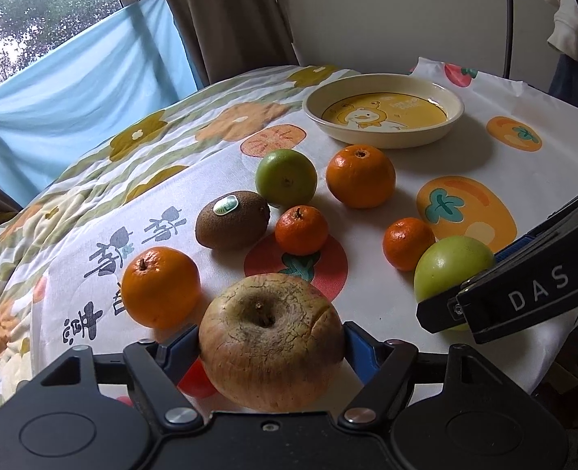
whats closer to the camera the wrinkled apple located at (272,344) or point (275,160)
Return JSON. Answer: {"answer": "wrinkled apple located at (272,344)"}
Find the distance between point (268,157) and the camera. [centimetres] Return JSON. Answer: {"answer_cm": 25.2}
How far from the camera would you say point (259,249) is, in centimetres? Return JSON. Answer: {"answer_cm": 24.8}
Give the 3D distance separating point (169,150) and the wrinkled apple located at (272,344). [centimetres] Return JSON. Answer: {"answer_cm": 88.3}
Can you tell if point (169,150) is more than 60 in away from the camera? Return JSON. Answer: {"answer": false}
